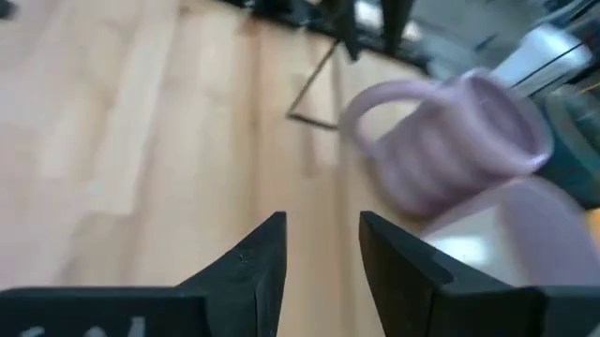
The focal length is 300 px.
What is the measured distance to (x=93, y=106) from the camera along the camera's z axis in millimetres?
355

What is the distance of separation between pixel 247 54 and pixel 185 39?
9.9 cm

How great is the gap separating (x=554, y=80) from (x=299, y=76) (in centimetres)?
266.2

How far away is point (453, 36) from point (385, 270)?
11.456 ft

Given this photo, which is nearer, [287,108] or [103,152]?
[103,152]

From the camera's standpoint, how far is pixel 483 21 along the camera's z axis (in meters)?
3.49

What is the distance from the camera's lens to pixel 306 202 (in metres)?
0.41

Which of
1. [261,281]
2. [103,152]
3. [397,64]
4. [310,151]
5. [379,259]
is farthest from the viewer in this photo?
[397,64]

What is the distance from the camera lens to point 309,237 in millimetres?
390

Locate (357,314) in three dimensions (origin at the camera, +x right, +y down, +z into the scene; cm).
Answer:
(7.3, 17.3, 36.6)

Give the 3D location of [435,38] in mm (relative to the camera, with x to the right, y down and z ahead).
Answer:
(1254, -1199, 2747)

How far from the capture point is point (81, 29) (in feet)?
1.30

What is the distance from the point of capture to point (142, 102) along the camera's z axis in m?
0.38

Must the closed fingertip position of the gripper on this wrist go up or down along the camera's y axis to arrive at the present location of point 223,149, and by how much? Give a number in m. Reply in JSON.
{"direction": "up", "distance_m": 0.046}

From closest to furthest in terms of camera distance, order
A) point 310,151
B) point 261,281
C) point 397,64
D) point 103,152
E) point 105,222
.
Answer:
point 261,281
point 105,222
point 103,152
point 310,151
point 397,64

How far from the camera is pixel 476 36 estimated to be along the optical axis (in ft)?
10.41

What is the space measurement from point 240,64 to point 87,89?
215 millimetres

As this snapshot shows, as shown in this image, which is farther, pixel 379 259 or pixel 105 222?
pixel 105 222

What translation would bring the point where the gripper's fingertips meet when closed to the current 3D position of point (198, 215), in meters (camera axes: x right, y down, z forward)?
(-0.123, 0.033, 0.236)

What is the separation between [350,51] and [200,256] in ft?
0.83

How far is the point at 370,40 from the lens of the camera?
2.133 ft

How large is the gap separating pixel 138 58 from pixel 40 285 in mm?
294

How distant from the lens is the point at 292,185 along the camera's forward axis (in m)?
0.42

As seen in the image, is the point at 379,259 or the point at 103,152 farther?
the point at 103,152

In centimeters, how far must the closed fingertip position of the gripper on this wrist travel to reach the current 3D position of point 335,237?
30.7

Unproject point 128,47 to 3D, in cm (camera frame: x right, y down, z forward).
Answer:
(-23.1, -16.9, 41.4)

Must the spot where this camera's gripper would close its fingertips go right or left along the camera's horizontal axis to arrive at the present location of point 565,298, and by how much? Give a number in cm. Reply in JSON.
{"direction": "right", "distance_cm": 2.1}
